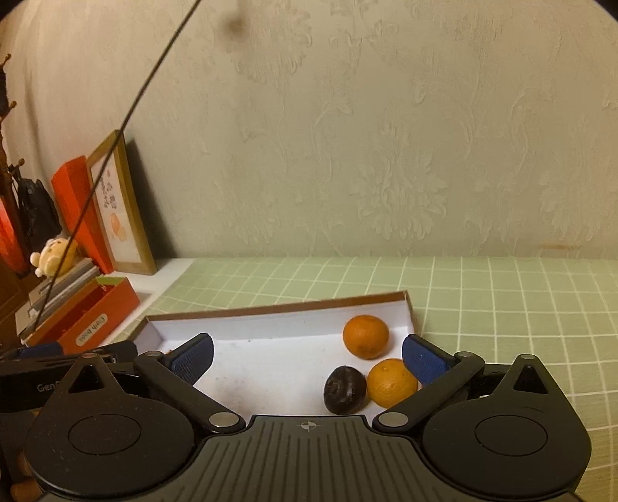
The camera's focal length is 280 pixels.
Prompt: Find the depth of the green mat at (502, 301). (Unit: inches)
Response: Approx. 10.2in

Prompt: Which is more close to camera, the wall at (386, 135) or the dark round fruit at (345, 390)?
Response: The dark round fruit

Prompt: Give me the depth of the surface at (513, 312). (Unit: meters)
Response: Approx. 0.242m

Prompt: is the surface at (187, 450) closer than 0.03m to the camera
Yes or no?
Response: No

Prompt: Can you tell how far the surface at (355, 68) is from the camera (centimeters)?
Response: Approx. 29.9cm

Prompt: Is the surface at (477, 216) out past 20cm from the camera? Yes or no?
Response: Yes

